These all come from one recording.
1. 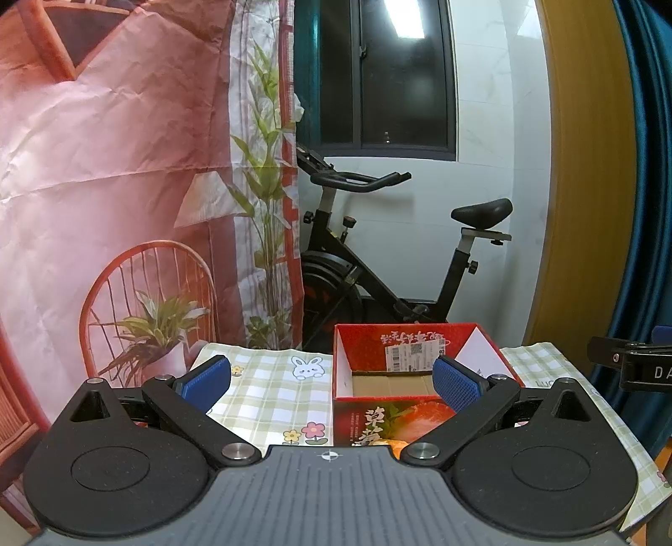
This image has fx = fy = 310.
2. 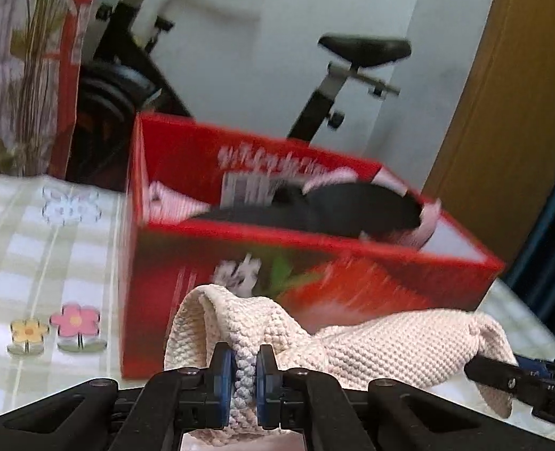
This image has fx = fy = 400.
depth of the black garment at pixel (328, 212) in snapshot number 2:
35 cm
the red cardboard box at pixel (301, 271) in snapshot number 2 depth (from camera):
25 cm
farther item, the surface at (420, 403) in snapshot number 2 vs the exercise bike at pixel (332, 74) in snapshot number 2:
the exercise bike at pixel (332, 74) in snapshot number 2
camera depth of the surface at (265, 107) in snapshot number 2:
133 cm
